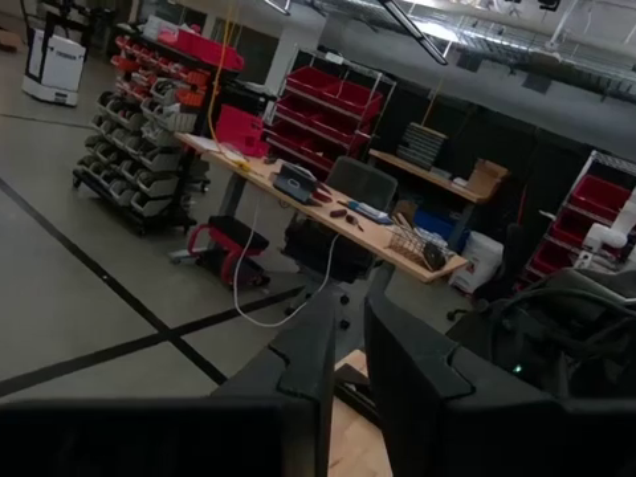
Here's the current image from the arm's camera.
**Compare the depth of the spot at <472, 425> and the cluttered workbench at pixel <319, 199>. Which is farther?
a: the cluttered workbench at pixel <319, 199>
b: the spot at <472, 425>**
a

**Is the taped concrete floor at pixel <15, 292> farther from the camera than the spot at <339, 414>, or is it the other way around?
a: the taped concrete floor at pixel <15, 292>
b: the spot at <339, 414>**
a

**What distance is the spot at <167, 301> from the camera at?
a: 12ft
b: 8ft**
b

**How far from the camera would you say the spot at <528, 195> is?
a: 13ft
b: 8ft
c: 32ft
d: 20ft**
a

